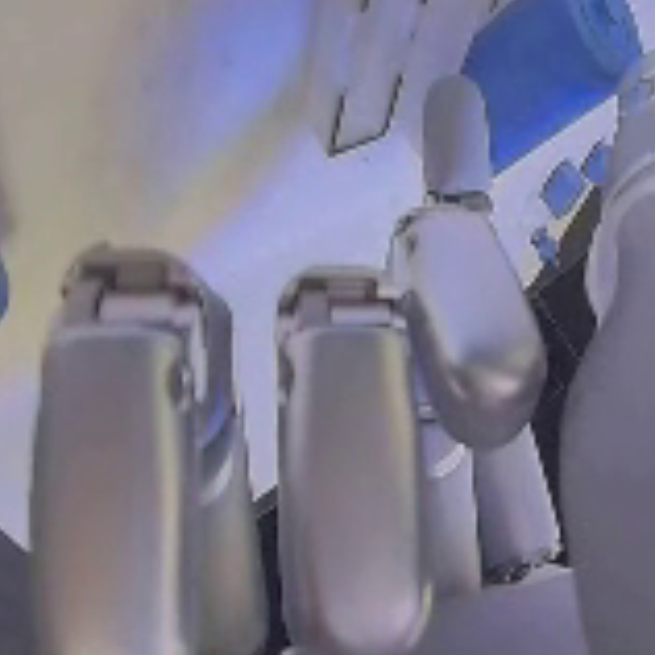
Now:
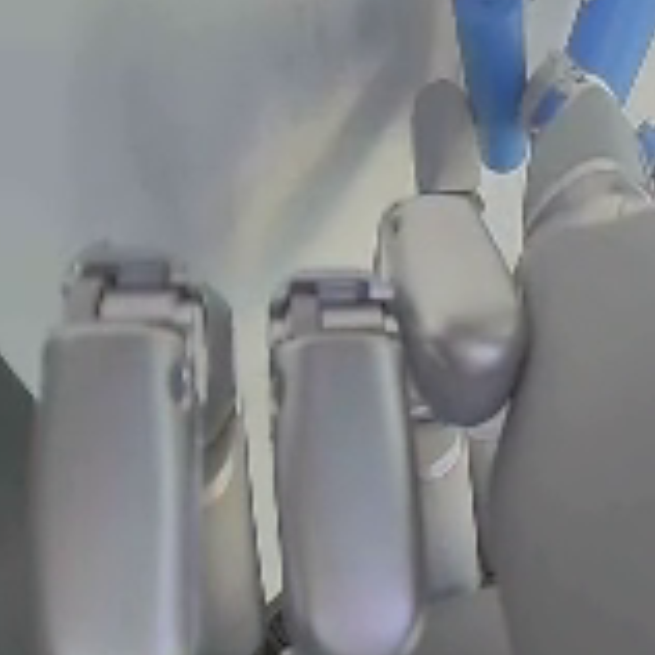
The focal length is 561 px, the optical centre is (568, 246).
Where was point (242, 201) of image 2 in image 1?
[90, 171]
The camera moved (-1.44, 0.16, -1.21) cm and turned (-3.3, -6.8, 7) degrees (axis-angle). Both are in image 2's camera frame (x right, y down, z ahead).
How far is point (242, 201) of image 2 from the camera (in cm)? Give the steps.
Same point in image 1: (90, 171)
Lens distortion: too large to triangulate
Depth by eye ≈ 10.8 cm
